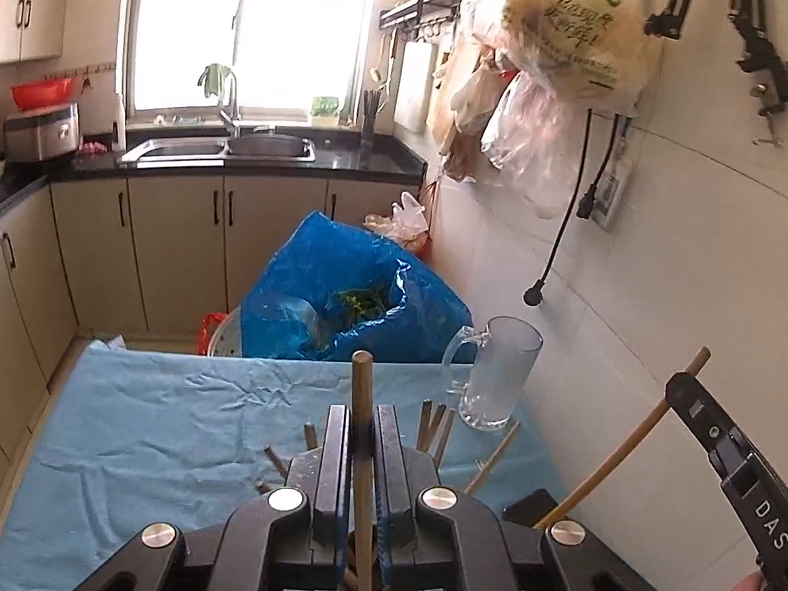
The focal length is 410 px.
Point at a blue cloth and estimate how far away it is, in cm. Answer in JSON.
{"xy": [147, 438], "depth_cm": 46.0}
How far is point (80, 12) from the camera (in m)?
1.207
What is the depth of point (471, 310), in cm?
104.9
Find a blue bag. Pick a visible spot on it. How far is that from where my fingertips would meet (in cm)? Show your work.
Where the fingertips would meet: pixel (361, 418), depth ≈ 13.1 cm
Blue bag: pixel (315, 301), depth ≈ 87.3 cm
Ahead = object depth − fingertip depth = 87.3 − 13.1 = 74.2 cm
Right of the fingertips ≈ -9.8 cm
Down from the fingertips ≈ -5.3 cm
Distance = √(ahead² + right² + down²) = √(74.2² + (-9.8)² + (-5.3)²) = 75.0 cm
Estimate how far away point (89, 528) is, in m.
0.334
